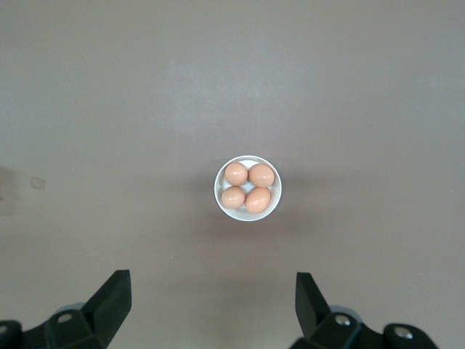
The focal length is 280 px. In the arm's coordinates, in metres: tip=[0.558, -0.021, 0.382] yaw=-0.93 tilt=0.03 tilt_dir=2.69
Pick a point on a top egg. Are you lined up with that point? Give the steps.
Top egg: pixel (236, 171)
Spot straight below the gripper: (231, 184)
Gap right in the picture: about 0.010 m
Gap up in the picture: about 0.025 m
Picture right, in the arm's axes = (cos(yaw), sin(yaw)) = (cos(-0.93), sin(-0.93)) = (0.598, -0.802)
Picture up, in the arm's axes = (-sin(yaw), cos(yaw)) = (0.802, 0.598)
Move = gap right * picture right + gap up * picture up = 0.010 * (0.598, -0.802) + 0.025 * (0.802, 0.598) = (0.026, 0.007) m
New position = tip + move = (0.558, -0.021) + (0.026, 0.007) = (0.584, -0.014) m
Length of the move = sqrt(0.026^2 + 0.007^2) = 0.027 m
Lined up (within 0.02 m)? 0.027 >= 0.02, so no
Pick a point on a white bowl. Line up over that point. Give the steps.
White bowl: pixel (240, 214)
Spot straight below the gripper: (231, 184)
Gap right in the picture: about 0.016 m
Gap up in the picture: about -0.056 m
Picture right, in the arm's axes = (cos(yaw), sin(yaw)) = (cos(-0.93), sin(-0.93)) = (0.598, -0.802)
Picture up, in the arm's axes = (-sin(yaw), cos(yaw)) = (0.802, 0.598)
Move = gap right * picture right + gap up * picture up = 0.016 * (0.598, -0.802) + (-0.056) * (0.802, 0.598) = (-0.035, -0.046) m
New position = tip + move = (0.558, -0.021) + (-0.035, -0.046) = (0.523, -0.067) m
Length of the move = sqrt((-0.035)^2 + (-0.046)^2) = 0.058 m
Already lined up (within 0.02 m)? 0.058 >= 0.02, so no
